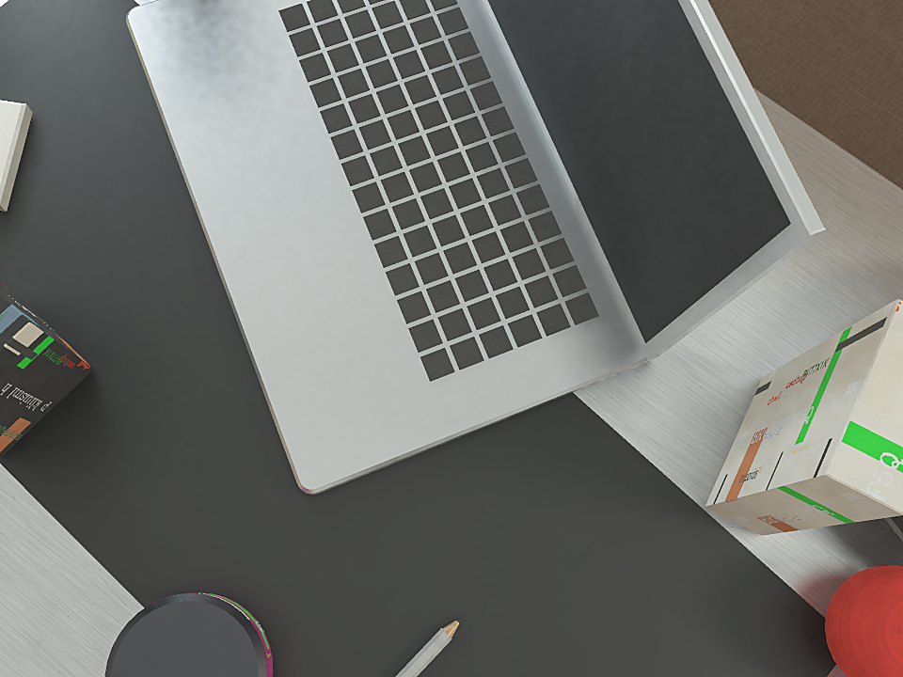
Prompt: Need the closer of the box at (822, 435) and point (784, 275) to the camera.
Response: box at (822, 435)

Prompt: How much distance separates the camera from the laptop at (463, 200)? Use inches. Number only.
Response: 24.6

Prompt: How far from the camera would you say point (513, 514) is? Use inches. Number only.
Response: 23.3

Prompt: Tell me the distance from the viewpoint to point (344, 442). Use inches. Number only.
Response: 23.1

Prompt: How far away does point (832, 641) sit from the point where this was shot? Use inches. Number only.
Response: 21.7

